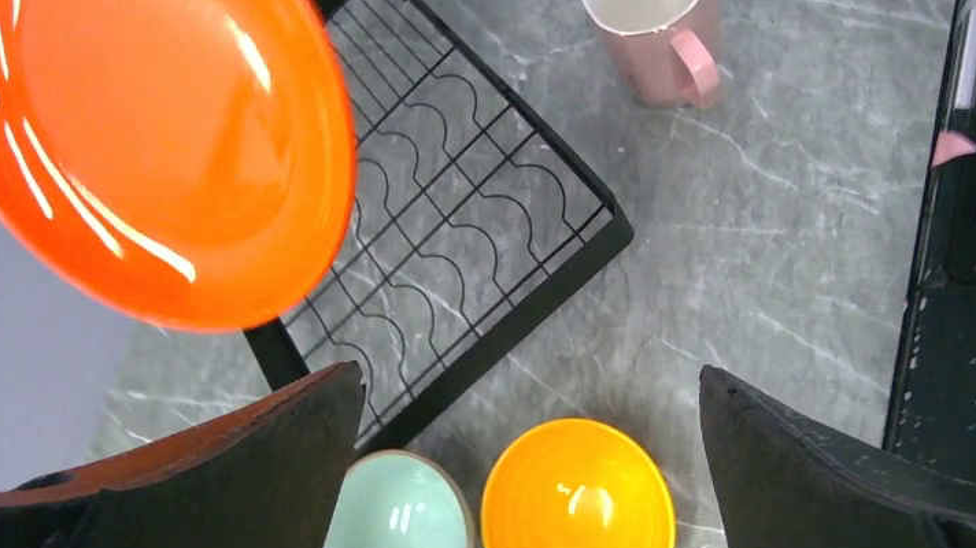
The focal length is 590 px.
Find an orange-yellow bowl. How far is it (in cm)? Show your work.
Position in the image: (579, 504)
Edges: (481, 525), (675, 525)
Apparent size = 675 − 481 = 194 px
Physical size ≈ 12.5 cm
Depth = focal length × physical size / apparent size = 590 × 12.5 / 194 = 38.0 cm
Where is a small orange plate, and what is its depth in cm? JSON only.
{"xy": [162, 137], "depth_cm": 20.6}
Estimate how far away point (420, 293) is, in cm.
48.2
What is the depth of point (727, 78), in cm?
45.1
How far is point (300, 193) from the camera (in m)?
0.19
